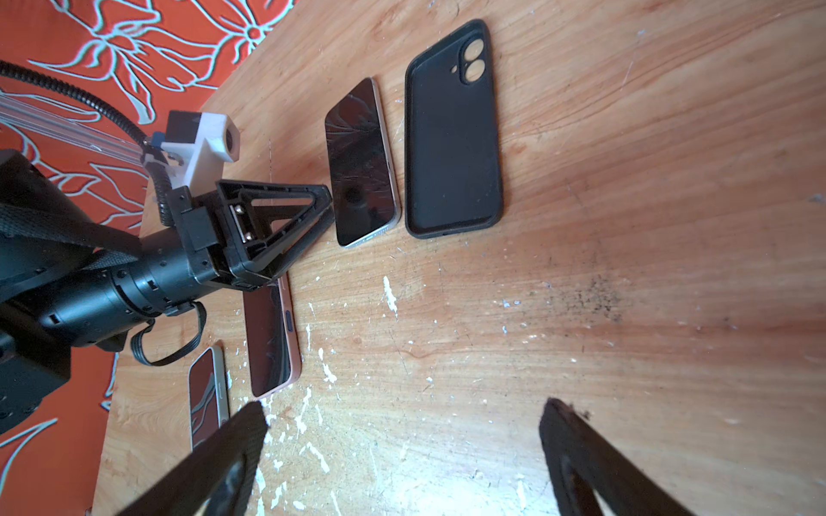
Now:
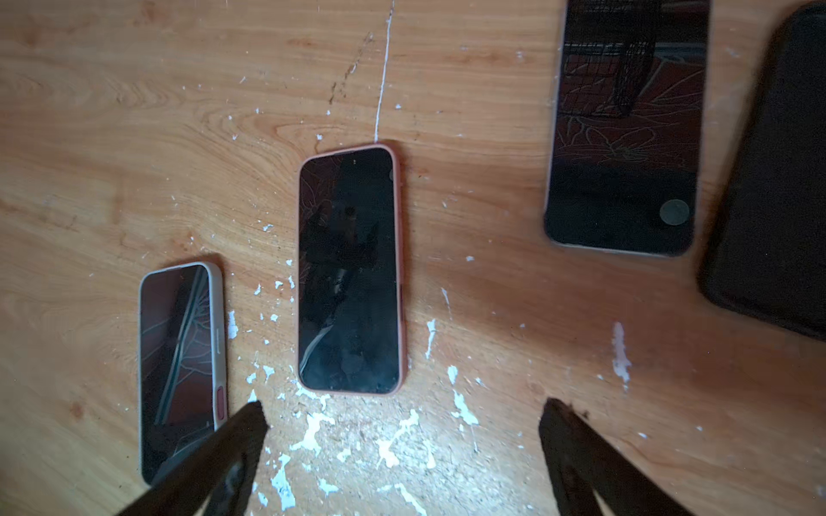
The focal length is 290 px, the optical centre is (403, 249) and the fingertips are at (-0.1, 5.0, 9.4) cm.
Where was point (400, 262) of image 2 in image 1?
[285, 298]
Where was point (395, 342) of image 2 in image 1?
[286, 346]
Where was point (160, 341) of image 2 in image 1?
[200, 409]
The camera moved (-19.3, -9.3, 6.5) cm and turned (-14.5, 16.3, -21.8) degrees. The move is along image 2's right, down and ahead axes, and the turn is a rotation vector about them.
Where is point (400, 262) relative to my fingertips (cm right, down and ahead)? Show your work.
Same point in image 1: (285, 298)
Lens distortion: small
Without the rotation = (285, 298) rotated by (14.5, -16.3, 21.8) degrees = (175, 153)
Shift in x = 175 - 400 = -225 px
Pixels from centre = 175 - 403 = -228 px
Depth = (focal length * move right - pixels from centre * move ahead) / shift = (290 * (-19.3) - (-228) * 6.5) / (-225) = (-5597 - (-1482)) / (-225) = -4115 / (-225) = 18.3 cm
Right of the camera = (x - centre x) * depth / focal length = (400 - 403) * 18.3 / 290 = -0.2 cm
Down from the camera = (y - centre y) * depth / focal length = (262 - 249) * 18.3 / 290 = 0.8 cm
Offset = (right, down, depth) - fingertips = (-0.2, 0.8, 18.3) - (-0.1, 5.0, 9.4) = (-0.1, -4.2, 8.9) cm
Would closing now pinch that exact spot? no
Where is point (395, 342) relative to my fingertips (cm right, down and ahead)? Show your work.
Same point in image 1: (286, 346)
Lens distortion: small
Without the rotation = (286, 346) rotated by (14.5, -16.3, 21.8) degrees = (163, 207)
Shift in x = 163 - 395 = -232 px
Pixels from centre = 163 - 403 = -240 px
Depth = (focal length * move right - pixels from centre * move ahead) / shift = (290 * (-19.3) - (-240) * 6.5) / (-232) = (-5597 - (-1560)) / (-232) = -4037 / (-232) = 17.4 cm
Right of the camera ≈ -0.5 cm
Down from the camera ≈ 5.2 cm
Offset = (right, down, depth) - fingertips = (-0.5, 5.2, 17.4) - (-0.1, 5.0, 9.4) = (-0.4, 0.2, 8.0) cm
Would closing now pinch that exact spot? no
